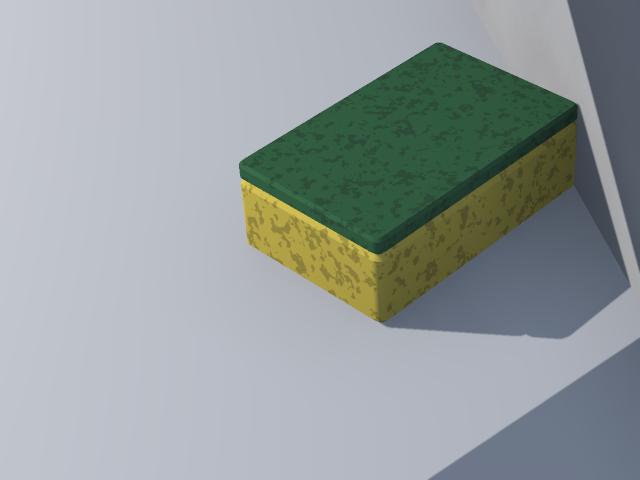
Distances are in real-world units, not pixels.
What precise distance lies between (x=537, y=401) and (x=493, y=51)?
0.602 feet

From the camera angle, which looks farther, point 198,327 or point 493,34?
point 493,34

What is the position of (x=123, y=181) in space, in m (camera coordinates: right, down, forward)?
(-0.066, -0.020, 0.532)

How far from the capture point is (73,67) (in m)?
0.591

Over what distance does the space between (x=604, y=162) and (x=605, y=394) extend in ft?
0.255

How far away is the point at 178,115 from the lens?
1.843 feet

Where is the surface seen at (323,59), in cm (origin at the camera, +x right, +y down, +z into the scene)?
(0.1, -6.7, 58.5)

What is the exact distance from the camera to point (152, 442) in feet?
1.429

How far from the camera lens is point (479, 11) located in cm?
60.0

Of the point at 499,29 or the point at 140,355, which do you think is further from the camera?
the point at 499,29

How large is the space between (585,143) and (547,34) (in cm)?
4.3

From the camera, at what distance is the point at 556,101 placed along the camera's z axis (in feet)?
1.627

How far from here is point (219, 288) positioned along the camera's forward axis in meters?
0.486

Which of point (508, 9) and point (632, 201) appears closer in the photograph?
point (632, 201)

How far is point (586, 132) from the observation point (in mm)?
492

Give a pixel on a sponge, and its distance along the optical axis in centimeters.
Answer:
(408,178), 46.9 centimeters

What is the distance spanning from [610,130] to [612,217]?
0.029m

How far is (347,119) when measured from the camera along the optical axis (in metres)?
0.495
